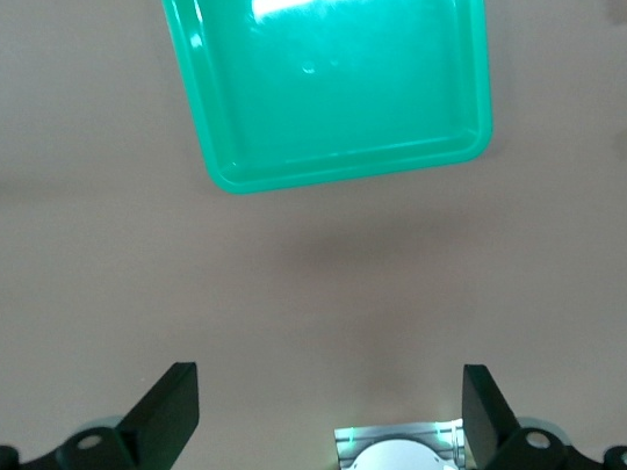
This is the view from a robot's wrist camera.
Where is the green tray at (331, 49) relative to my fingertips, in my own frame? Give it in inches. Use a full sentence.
The fingertips will meet the green tray at (331, 49) after a gripper-frame move of 0.9 inches to the left, 8.1 inches up and 14.2 inches forward.
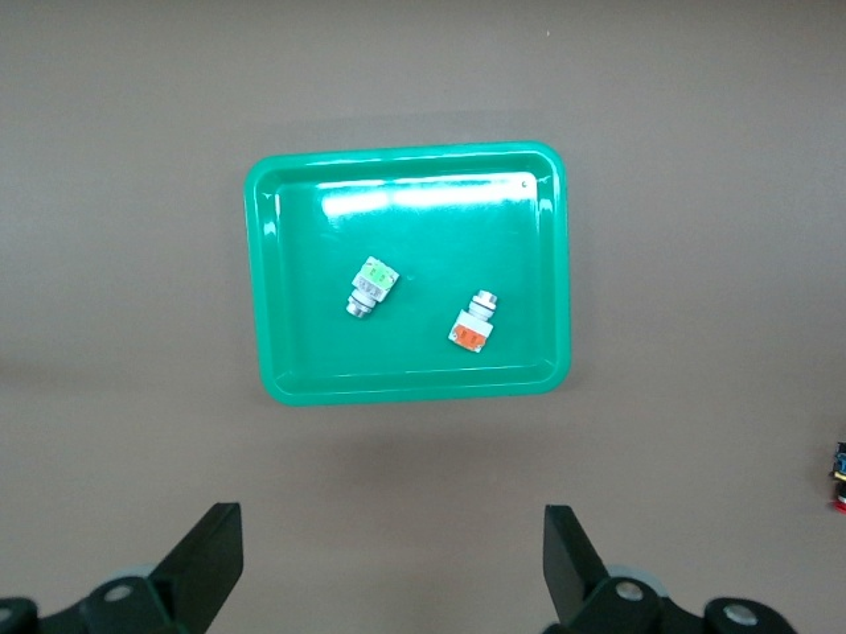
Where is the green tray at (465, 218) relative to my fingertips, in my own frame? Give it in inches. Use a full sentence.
The fingertips will meet the green tray at (465, 218) after a gripper-frame move of 2.0 inches to the right, 5.5 inches up and 15.9 inches forward.
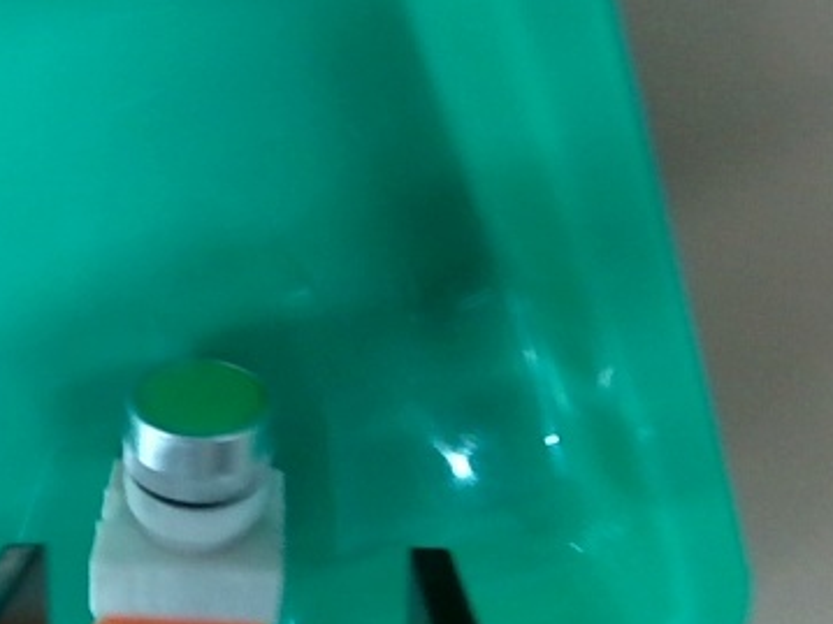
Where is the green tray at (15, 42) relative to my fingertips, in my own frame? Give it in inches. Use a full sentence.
The fingertips will meet the green tray at (15, 42) after a gripper-frame move of 1.4 inches to the left, 3.9 inches up and 0.1 inches back.
